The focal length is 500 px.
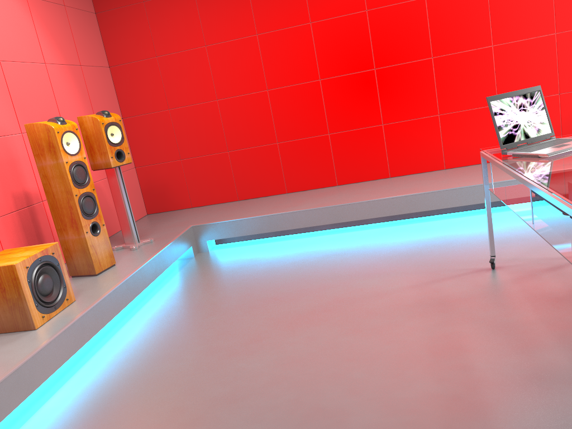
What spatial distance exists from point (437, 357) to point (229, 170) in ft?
10.6

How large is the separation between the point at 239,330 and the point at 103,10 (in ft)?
11.8

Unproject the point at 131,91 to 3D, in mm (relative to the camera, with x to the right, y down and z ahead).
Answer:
(-1511, -1199, 4845)

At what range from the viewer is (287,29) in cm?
447

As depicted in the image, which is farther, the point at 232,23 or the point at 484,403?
the point at 232,23

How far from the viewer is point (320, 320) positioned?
2593 mm

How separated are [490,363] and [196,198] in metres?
3.60

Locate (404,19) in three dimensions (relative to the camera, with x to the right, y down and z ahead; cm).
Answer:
(103, -169, 429)

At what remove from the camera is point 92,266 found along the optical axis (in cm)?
326

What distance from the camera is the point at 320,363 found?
7.16ft

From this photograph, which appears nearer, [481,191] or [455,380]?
[455,380]

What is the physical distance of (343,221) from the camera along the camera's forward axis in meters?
4.01

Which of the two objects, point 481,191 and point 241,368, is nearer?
point 241,368

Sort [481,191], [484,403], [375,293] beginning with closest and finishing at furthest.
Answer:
[484,403] < [375,293] < [481,191]

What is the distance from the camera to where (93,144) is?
144 inches

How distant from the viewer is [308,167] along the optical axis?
4.76 m

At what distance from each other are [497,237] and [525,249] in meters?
0.31

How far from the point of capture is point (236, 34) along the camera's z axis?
179 inches

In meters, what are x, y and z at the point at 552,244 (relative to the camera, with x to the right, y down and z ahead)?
(0.94, 0.11, 1.75)

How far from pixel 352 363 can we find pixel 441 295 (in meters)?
0.75

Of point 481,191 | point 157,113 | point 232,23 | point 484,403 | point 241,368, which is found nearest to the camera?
point 484,403

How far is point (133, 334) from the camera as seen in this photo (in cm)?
287

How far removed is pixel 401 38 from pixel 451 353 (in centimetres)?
311
